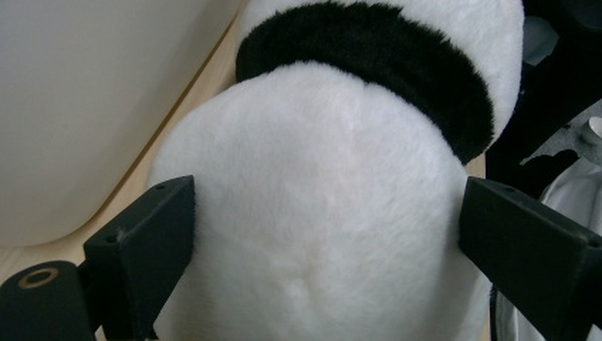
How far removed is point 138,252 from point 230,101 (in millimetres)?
49

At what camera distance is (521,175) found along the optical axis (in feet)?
1.210

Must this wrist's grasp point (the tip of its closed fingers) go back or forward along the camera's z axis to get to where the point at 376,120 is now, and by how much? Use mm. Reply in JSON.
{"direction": "back", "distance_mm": 19}

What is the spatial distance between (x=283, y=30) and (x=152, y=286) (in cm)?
10.6

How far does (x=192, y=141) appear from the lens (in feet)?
0.297

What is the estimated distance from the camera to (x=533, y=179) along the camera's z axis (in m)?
0.349

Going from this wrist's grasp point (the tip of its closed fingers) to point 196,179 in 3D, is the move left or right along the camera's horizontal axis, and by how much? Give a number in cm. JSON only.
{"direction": "left", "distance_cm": 3.9}

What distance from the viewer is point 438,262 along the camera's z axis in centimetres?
7.8

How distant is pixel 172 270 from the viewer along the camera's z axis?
72 mm

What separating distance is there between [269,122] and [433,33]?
73 millimetres

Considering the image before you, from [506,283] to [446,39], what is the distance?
8.5 cm

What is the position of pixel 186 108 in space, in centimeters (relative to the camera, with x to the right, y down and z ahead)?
(-8.1, -4.4, 21.8)

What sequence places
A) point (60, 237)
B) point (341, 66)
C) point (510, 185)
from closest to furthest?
point (341, 66)
point (60, 237)
point (510, 185)

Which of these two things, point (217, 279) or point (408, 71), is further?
point (408, 71)

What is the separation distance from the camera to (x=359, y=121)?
0.093 metres

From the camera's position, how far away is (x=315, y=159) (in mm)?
76

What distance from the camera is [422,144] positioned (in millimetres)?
85

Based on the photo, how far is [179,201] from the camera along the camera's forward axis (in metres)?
0.076

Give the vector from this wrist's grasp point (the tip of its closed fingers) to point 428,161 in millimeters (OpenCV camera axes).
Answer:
(25, -10, -31)

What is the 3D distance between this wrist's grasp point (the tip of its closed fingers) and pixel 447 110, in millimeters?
57

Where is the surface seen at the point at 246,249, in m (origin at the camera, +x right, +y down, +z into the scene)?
(-0.013, 0.019, 0.075)

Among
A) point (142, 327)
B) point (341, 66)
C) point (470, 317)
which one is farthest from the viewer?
point (341, 66)

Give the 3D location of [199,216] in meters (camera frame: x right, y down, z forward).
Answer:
(-0.027, 0.012, 0.083)

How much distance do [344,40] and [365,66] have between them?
1.4cm

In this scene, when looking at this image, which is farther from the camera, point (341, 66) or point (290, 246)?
point (341, 66)

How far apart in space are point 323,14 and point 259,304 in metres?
0.105
